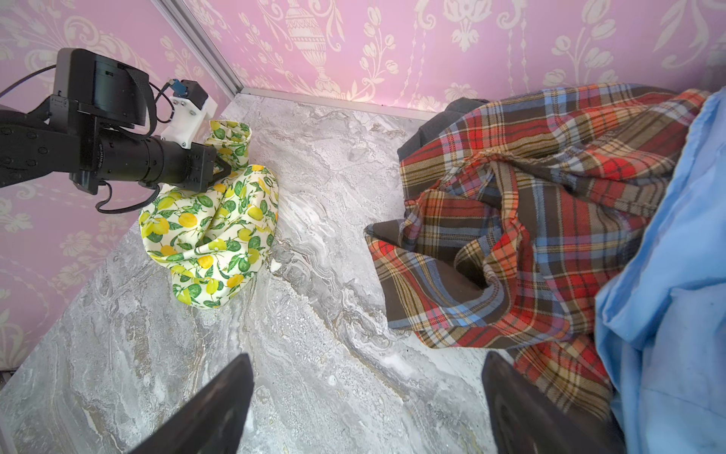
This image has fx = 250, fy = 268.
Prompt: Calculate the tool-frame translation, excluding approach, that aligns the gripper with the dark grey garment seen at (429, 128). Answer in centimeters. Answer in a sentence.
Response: To line the gripper up with the dark grey garment seen at (429, 128) in its own frame, it should move 7.9 cm to the right and 4.4 cm up.

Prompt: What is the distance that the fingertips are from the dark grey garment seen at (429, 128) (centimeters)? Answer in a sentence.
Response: It measures 26.3 cm.

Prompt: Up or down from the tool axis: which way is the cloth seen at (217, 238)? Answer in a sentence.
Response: In the end effector's frame, pointing straight at the cloth seen at (217, 238) requires the gripper to move down.

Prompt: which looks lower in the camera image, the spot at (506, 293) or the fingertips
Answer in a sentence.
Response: The fingertips are lower in the camera image.

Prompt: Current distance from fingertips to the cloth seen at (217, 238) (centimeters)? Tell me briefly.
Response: Estimated at 33.2 cm.

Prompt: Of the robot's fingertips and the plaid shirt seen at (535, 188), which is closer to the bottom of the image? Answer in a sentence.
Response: The robot's fingertips are nearer the bottom of the image than the plaid shirt seen at (535, 188).

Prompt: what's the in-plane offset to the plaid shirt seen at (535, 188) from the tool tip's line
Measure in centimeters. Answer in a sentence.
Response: Move 14.3 cm to the right and 1.6 cm up.

